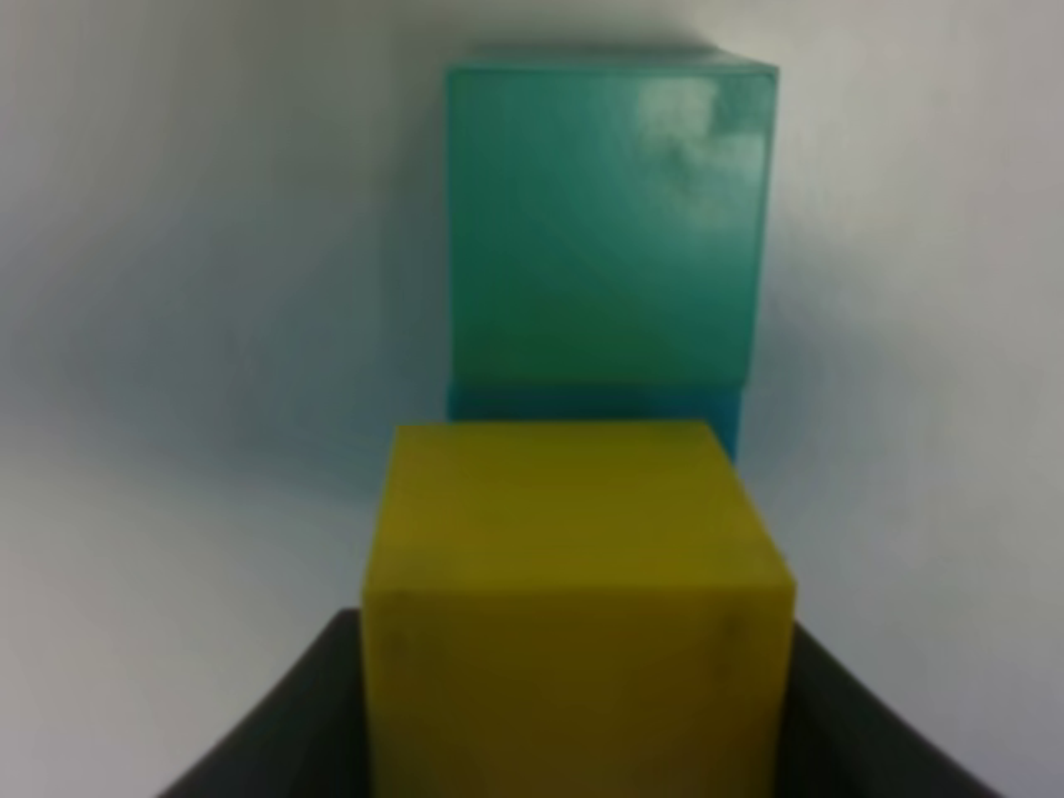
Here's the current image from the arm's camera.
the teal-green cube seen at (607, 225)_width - 43 millimeters
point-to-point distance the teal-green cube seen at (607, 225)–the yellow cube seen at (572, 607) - 59 millimeters
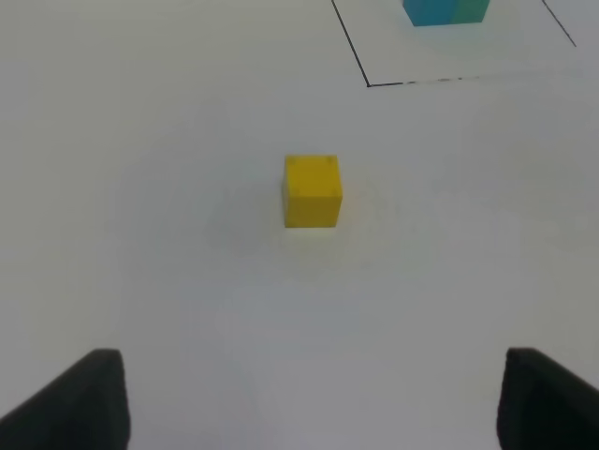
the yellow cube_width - 43 millimeters
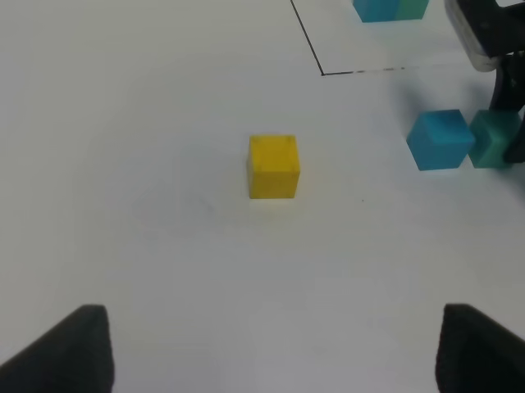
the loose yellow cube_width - 42 millimeters
